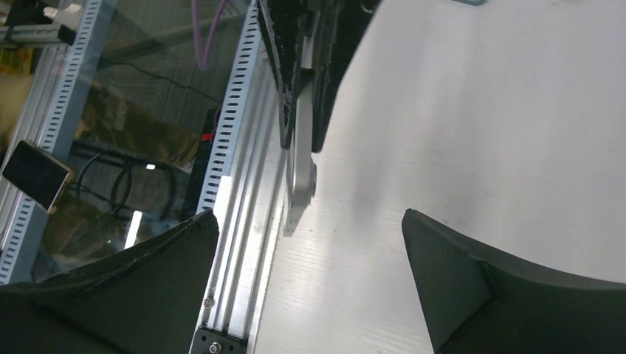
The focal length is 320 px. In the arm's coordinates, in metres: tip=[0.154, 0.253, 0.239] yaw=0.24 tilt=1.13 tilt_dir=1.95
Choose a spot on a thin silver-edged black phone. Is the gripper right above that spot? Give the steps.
Thin silver-edged black phone: pixel (299, 177)
Where the gripper would land: (372, 239)
Gap right in the picture ≈ 0.002 m
Gap up in the picture ≈ 0.015 m
Picture right, in the arm's axes = (cos(yaw), sin(yaw)) = (cos(0.24), sin(0.24)) = (0.971, 0.238)
Picture up, in the arm's axes = (-sin(yaw), cos(yaw)) = (-0.238, 0.971)
Move = gap right · picture right + gap up · picture up = 0.002 · (0.971, 0.238) + 0.015 · (-0.238, 0.971) = (-0.002, 0.015) m
Goal = tip + move = (0.154, 0.253) + (-0.002, 0.015) = (0.152, 0.268) m
Length of the move = √((-0.002)² + 0.015²) = 0.015 m
Lined up (within 0.02 m)? 0.015 < 0.02, so yes
